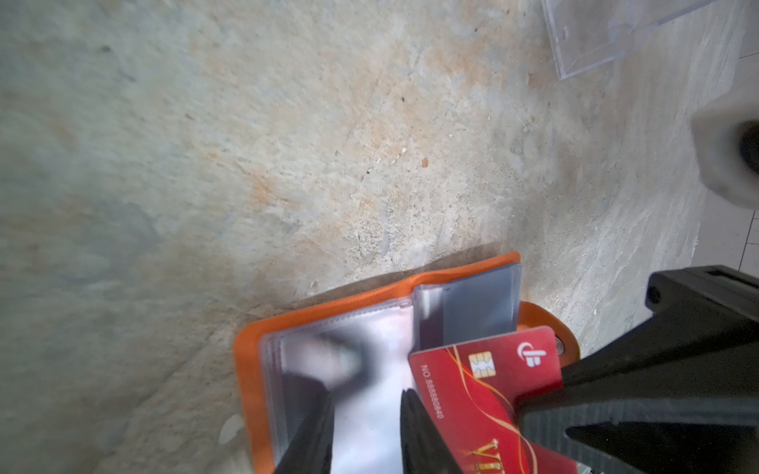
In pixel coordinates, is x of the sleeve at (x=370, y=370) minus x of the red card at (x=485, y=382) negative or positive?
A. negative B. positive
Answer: A
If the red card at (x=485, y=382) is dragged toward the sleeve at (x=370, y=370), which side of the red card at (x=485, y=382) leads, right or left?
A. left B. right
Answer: A
